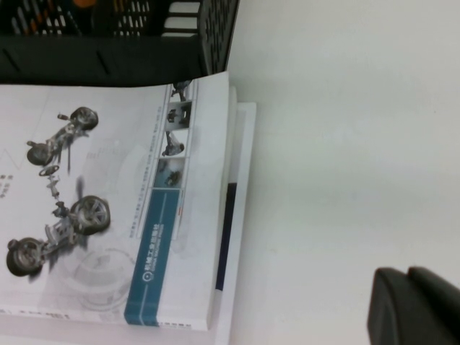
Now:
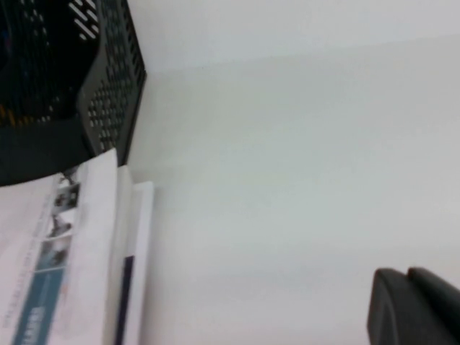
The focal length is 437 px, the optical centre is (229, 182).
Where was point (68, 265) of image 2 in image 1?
[182, 189]
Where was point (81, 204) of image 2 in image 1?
[193, 126]
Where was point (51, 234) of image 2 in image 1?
[166, 152]
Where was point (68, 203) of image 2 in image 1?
[180, 121]
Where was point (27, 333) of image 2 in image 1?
[151, 246]
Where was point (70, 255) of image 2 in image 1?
[184, 178]
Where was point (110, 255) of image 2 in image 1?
[220, 187]
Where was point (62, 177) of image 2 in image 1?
[173, 90]
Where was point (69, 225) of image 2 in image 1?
[182, 146]
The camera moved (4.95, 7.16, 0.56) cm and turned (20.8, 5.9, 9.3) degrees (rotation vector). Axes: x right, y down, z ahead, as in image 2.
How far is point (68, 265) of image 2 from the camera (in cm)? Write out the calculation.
Same point in image 1: (182, 189)
Lens distortion: small
With the camera's turn undone = (182, 189) rotated by (-20.8, -5.9, -9.3) degrees = (146, 370)
Parallax in y = 370 - 265 = 105 px
Pixels from centre = 370 - 182 = 188 px
Depth = (focal length * move down - pixels from centre * move ahead) / parallax = (437 * 7.16 - 188 * 0.56) / 105 = (3128.92 - 105.28) / 105 = 3023.64 / 105 = 28.8 cm
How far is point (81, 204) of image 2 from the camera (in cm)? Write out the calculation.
Same point in image 1: (193, 126)
Lens distortion: small
With the camera's turn undone = (193, 126) rotated by (-20.8, -5.9, -9.3) degrees = (150, 297)
Parallax in y = 297 - 204 = 93 px
Pixels from centre = 297 - 182 = 115 px
Depth = (focal length * move down - pixels from centre * move ahead) / parallax = (437 * 7.16 - 115 * 0.56) / 93 = (3128.92 - 64.4) / 93 = 3064.52 / 93 = 33.0 cm
